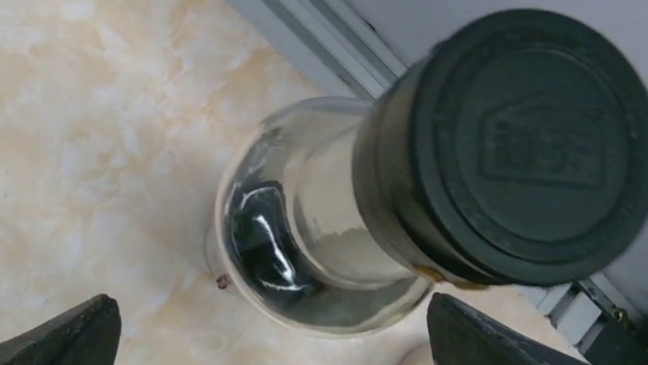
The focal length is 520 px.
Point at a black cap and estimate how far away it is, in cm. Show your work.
Position in the image: (509, 139)
Opposite edges: (506, 11), (506, 281)
Apparent size = 281 - 11 = 270 px
Real size ≈ 3.3 cm
Depth = focal length * real size / apparent size = 520 * 3.3 / 270 = 6.4 cm
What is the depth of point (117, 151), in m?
0.290
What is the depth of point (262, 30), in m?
0.313
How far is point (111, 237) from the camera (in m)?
0.287
